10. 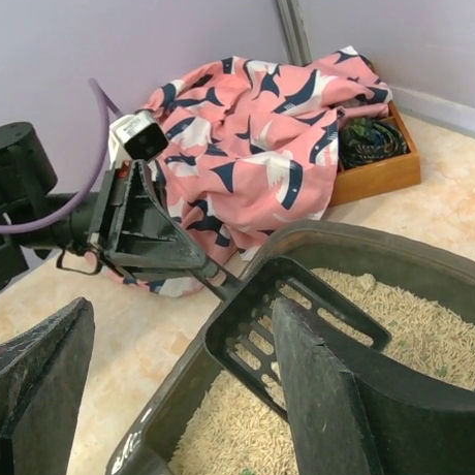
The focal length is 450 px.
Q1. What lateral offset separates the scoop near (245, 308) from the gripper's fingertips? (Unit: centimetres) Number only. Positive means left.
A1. -4.2

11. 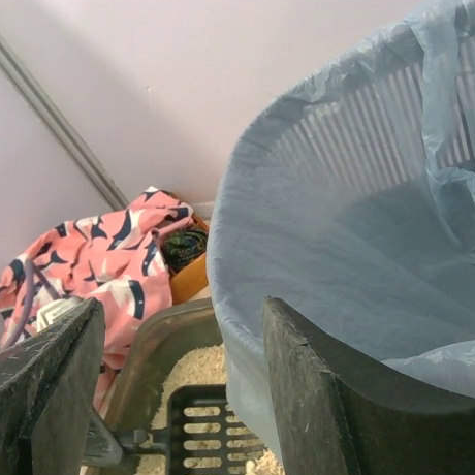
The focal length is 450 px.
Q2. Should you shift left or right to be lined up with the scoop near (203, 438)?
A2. right

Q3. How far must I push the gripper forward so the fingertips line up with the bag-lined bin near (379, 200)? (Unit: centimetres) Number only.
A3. 14.8

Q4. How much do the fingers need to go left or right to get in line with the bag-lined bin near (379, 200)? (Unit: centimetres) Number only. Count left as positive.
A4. -13.4

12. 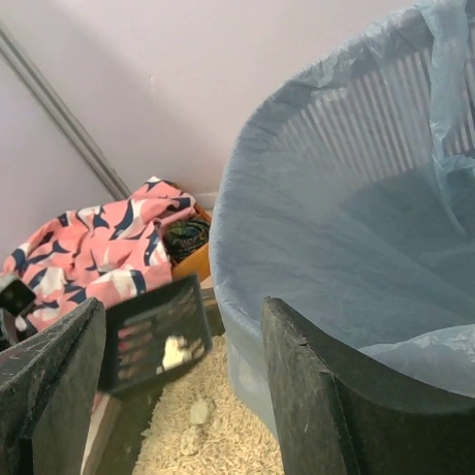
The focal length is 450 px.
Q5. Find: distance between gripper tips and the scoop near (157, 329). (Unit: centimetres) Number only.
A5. 26.1

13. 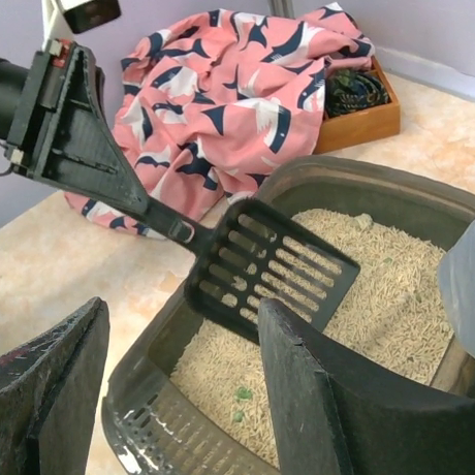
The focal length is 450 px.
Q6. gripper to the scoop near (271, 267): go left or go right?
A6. right

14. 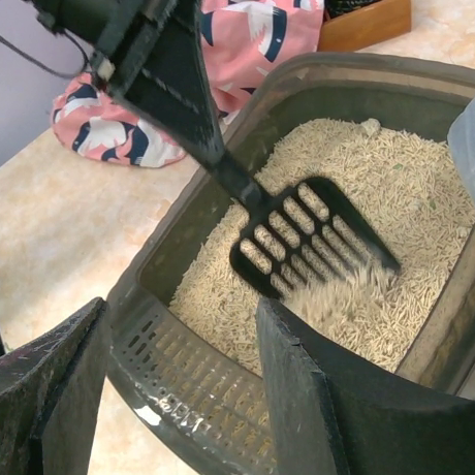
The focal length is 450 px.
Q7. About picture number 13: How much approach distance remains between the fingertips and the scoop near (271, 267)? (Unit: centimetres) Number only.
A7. 13.2

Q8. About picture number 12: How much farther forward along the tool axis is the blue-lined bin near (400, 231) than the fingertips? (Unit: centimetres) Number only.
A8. 13.9

